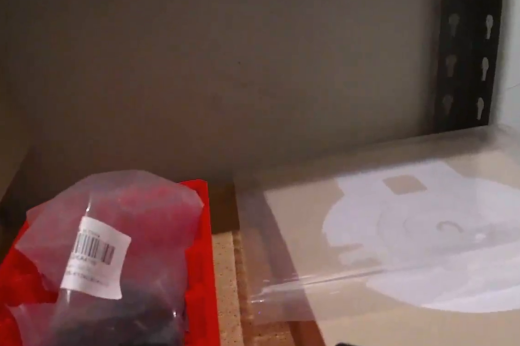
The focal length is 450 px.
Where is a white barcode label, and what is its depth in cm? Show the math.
Location: (101, 246)
Edges: (90, 294), (106, 224)
Span in the image = √((106 − 90)² + (294 − 224)²) = 72 px
True span ≈ 3.0 cm
Distance from the camera = focal length × true span / span in the image = 450 × 3.0 / 72 = 18.8 cm
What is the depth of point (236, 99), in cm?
39.9
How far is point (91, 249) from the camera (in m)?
0.182
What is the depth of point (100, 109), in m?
0.380
